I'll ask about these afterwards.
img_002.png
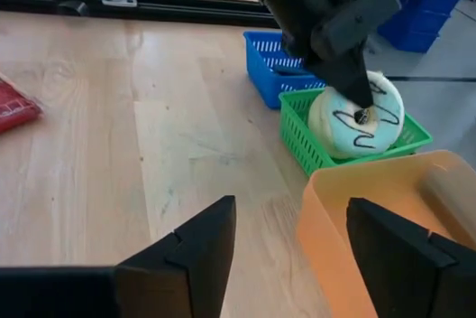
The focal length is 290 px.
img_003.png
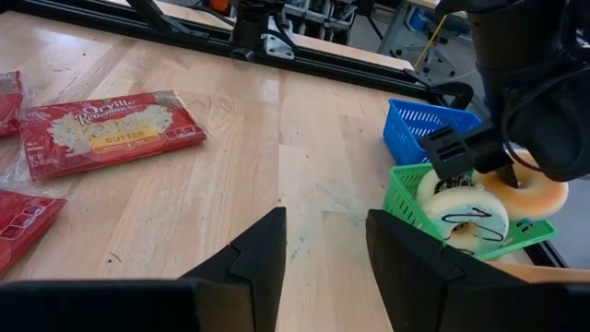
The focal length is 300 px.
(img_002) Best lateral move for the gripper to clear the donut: left.
